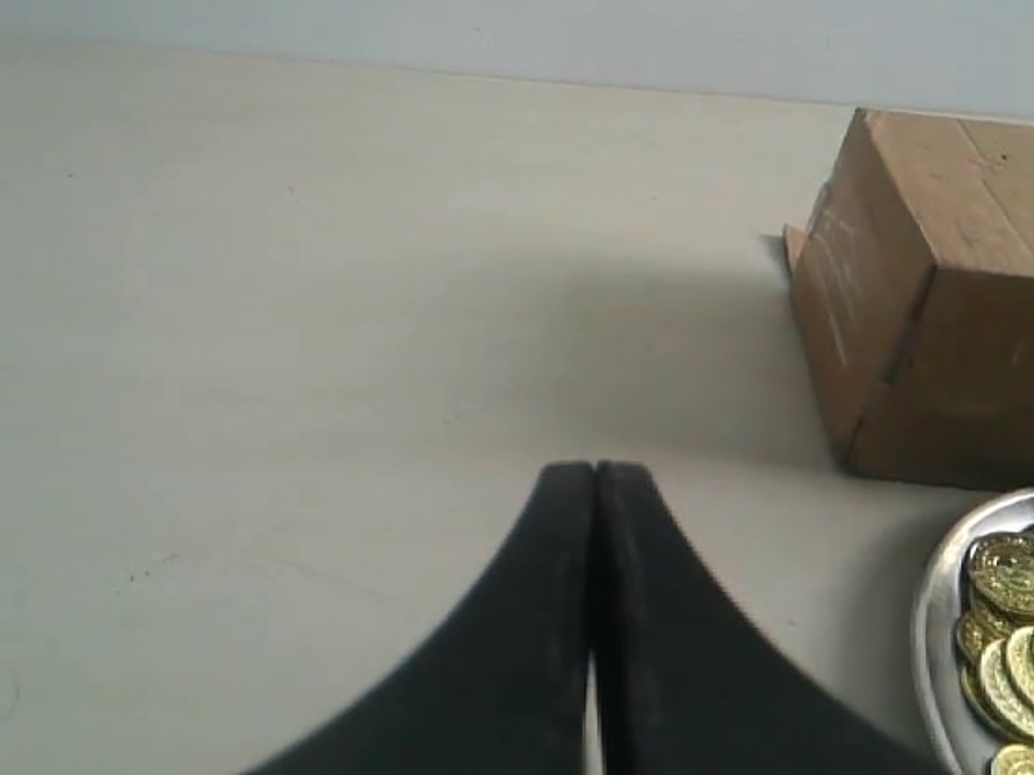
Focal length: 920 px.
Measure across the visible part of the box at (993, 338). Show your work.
Real size ≈ 16.1 cm
Edge pixels: (987, 488), (1003, 124)
Size in pixels = √((1003 - 987)² + (488 - 124)²) = 364 px
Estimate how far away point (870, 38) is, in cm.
66.7
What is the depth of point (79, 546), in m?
0.31
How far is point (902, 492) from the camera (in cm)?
36.7
